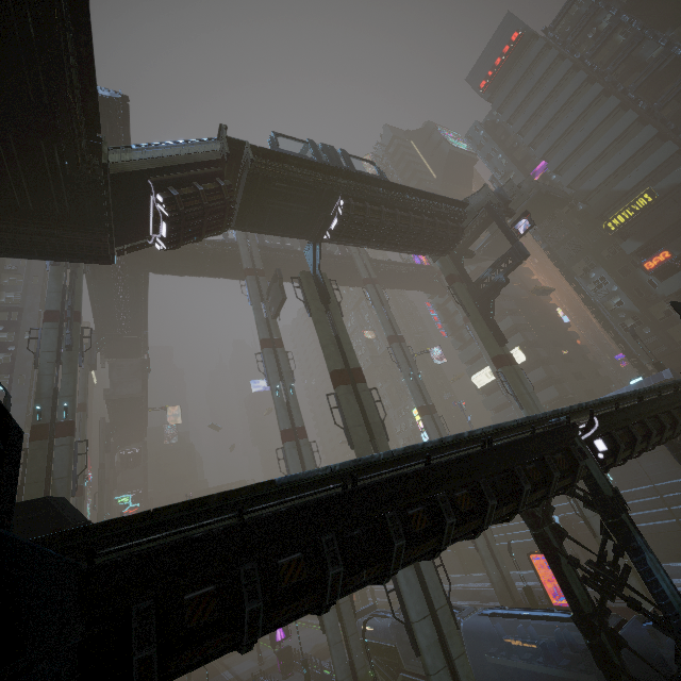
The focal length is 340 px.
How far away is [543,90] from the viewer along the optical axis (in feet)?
151

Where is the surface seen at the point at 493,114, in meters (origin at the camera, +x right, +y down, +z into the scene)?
(24.99, -37.00, 55.72)

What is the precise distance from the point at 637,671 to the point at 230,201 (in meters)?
26.2

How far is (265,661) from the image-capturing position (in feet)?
133

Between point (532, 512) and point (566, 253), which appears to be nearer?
point (532, 512)

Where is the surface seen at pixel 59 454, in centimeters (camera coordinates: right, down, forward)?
(-1754, 713, 2122)

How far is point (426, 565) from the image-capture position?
16.5 meters

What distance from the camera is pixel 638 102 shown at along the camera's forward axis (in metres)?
38.8

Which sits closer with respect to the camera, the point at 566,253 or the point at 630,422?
the point at 630,422

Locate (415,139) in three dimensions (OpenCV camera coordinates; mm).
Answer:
(16565, -44290, 75188)

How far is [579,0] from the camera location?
4481 centimetres

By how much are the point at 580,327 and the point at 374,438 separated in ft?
233

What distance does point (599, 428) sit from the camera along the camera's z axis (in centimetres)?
1099

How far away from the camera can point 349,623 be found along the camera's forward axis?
2298 centimetres

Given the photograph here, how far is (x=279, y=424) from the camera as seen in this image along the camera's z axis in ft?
94.3

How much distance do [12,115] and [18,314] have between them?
4267cm

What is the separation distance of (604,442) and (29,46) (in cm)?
2152

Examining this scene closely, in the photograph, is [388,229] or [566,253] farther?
[566,253]

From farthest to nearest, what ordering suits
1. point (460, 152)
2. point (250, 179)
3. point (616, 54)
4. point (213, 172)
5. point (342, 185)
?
1. point (460, 152)
2. point (616, 54)
3. point (342, 185)
4. point (250, 179)
5. point (213, 172)

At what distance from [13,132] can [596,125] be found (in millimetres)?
54428

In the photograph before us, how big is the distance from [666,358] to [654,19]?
40.3 m

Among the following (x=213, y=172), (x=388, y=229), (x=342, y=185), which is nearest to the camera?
(x=213, y=172)

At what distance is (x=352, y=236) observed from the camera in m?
24.2
